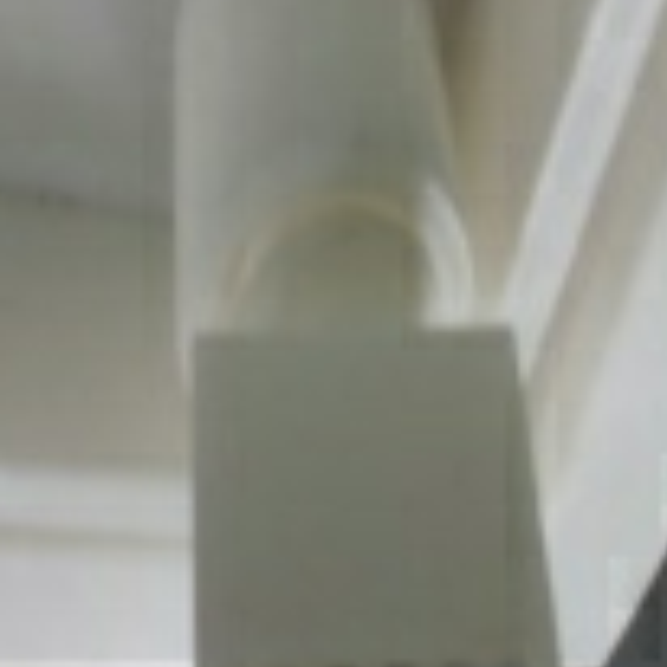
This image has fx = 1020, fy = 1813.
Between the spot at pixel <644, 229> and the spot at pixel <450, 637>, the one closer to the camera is the spot at pixel <450, 637>.
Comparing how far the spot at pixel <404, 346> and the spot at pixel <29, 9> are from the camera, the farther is the spot at pixel <29, 9>.
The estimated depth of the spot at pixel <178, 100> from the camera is 12.1 cm.
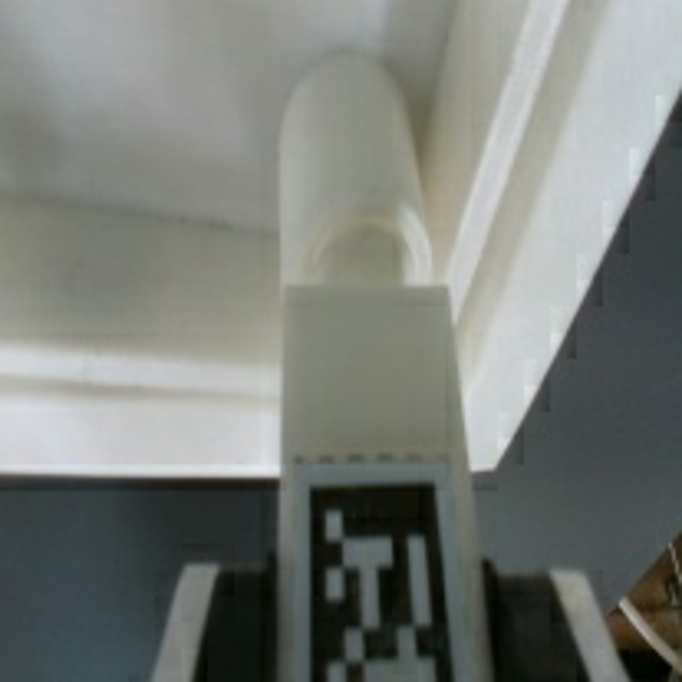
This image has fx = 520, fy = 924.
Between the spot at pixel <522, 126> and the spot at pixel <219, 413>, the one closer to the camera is the spot at pixel <522, 126>.
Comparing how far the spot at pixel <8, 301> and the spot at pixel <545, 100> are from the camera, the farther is the spot at pixel <8, 301>.
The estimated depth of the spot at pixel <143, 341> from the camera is 11.9 cm.
